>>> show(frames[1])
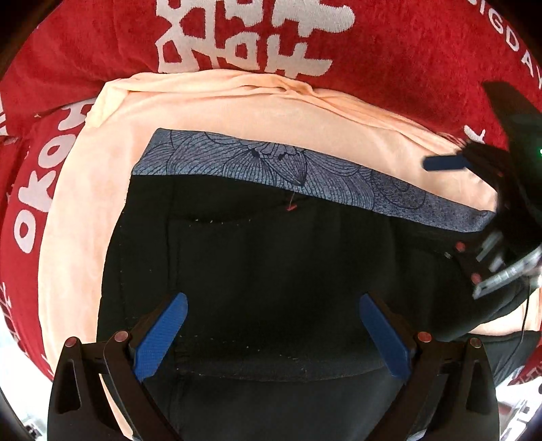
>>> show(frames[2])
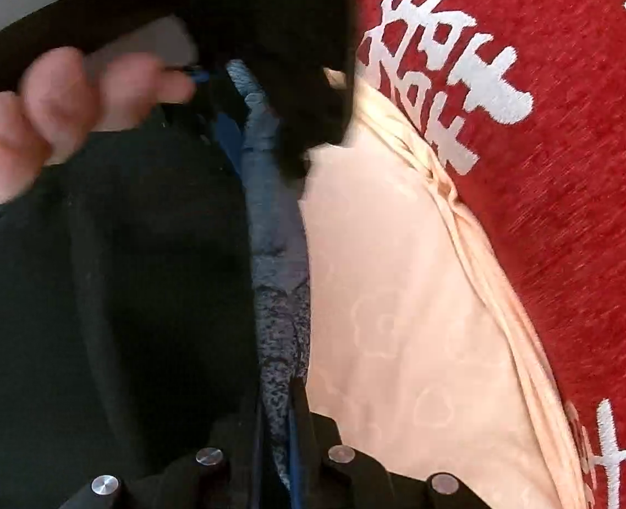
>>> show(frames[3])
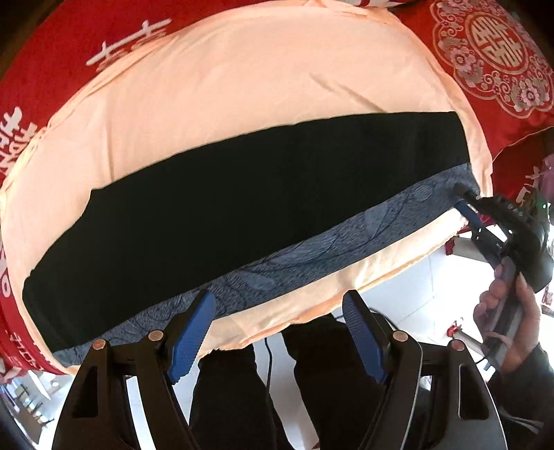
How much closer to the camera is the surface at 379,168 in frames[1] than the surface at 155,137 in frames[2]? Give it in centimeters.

3.5

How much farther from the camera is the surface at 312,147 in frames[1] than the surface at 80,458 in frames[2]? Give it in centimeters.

7.1

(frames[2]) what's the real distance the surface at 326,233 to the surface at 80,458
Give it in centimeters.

20.8

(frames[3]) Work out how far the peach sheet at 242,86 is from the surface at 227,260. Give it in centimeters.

23.0

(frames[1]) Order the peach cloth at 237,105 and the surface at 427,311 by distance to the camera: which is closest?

surface at 427,311

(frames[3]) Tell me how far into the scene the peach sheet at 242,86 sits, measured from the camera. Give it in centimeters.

23.7

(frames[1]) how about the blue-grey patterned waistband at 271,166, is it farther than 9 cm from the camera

yes

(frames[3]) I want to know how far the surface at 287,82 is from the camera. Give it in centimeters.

24.3

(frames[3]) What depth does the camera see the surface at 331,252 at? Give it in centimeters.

24.6

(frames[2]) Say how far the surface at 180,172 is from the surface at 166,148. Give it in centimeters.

3.1

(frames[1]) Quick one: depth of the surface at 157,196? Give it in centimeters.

14.5

